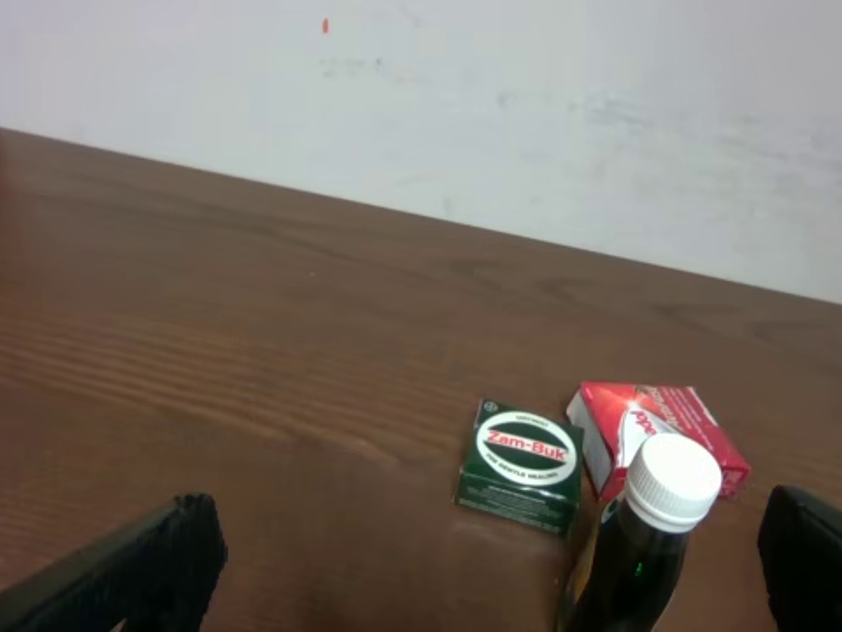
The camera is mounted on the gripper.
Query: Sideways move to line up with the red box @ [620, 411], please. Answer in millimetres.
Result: My estimate is 84 millimetres right.
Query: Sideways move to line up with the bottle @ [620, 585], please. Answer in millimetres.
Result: My estimate is 53 millimetres right.
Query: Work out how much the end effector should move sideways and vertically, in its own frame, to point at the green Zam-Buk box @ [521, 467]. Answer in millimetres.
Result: The gripper should go 23 millimetres right and 128 millimetres down.
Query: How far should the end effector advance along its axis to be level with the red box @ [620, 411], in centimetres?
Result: It's 20.6 centimetres.
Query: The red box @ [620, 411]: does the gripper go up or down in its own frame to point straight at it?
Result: In the end effector's frame, the vertical direction toward the red box @ [620, 411] is down.
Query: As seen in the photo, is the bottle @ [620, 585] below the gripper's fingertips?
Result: Yes.
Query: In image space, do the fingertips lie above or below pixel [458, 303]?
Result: The fingertips appear below pixel [458, 303] in the camera image.
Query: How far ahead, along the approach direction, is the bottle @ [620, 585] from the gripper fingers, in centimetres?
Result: About 7.2 centimetres.
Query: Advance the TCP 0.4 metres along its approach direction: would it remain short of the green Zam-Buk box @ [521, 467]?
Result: No
